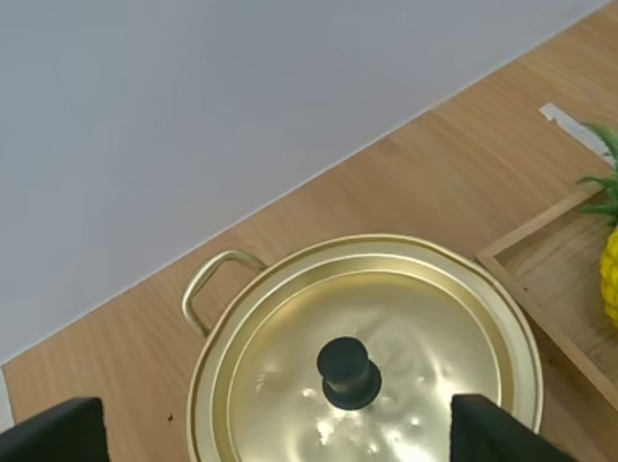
estimated width of the lid knob at pixel (353, 380) (mm) = 24
the lid knob at pixel (353, 380) depth (from camera) (mm) = 261
